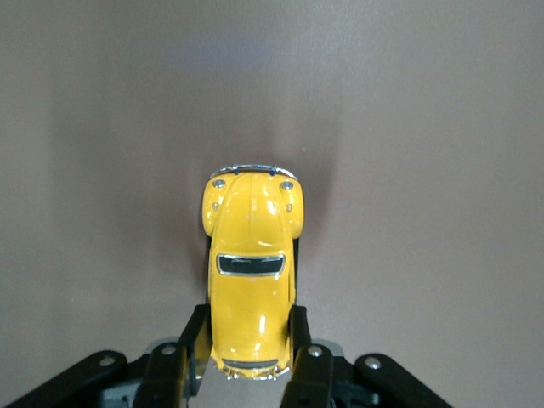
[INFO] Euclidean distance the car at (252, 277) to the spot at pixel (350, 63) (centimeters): 10.9
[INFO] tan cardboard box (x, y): Tan cardboard box not found
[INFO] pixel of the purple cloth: Can't see any purple cloth
